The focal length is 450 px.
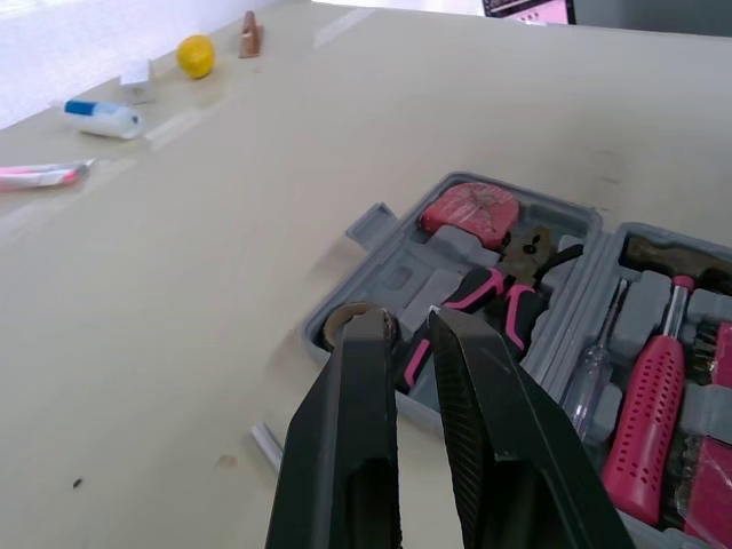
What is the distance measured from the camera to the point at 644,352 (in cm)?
22.5

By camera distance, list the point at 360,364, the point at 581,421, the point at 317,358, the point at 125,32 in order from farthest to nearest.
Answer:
the point at 125,32 > the point at 317,358 > the point at 581,421 > the point at 360,364

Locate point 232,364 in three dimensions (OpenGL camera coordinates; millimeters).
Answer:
(-78, -50, -262)

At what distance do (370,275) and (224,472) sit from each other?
5.25 inches

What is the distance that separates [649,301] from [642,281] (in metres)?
0.015

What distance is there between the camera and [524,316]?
0.794 feet

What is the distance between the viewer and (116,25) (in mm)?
602

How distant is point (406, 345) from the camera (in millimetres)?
239

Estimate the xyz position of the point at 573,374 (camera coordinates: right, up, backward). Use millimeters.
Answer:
(102, -48, -222)

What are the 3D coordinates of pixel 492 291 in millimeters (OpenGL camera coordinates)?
(71, -8, -256)

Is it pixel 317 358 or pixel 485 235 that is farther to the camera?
pixel 485 235

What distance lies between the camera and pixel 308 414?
0.221 ft

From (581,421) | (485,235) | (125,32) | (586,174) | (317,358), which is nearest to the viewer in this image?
(581,421)

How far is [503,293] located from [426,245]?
0.212 ft

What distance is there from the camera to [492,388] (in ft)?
0.225

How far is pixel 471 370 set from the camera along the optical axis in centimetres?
7.2

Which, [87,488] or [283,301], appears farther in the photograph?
[283,301]

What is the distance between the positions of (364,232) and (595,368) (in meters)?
0.154

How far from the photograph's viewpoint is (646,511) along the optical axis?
0.174 m

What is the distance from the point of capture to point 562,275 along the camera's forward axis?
262 mm

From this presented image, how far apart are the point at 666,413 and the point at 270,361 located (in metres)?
0.200

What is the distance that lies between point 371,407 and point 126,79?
0.667 metres

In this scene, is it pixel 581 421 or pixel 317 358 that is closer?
pixel 581 421
